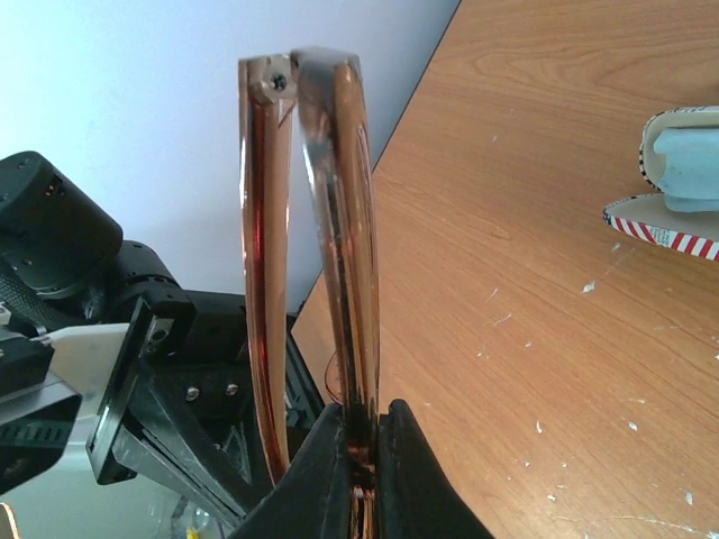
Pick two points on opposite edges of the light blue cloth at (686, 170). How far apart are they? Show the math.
Physical size: about 5.6 cm
Endpoints: (686, 128), (686, 211)
Size in pixels = 211 - 128 = 83 px
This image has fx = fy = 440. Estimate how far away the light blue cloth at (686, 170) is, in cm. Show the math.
Depth = focal length * physical size / size in pixels = 440 * 5.6 / 83 = 29.7 cm
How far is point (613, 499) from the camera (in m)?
0.297
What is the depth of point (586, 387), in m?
0.335
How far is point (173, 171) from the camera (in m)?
0.665
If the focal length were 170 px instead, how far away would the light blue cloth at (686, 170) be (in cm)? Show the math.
Depth = focal length * physical size / size in pixels = 170 * 5.6 / 83 = 11.5 cm
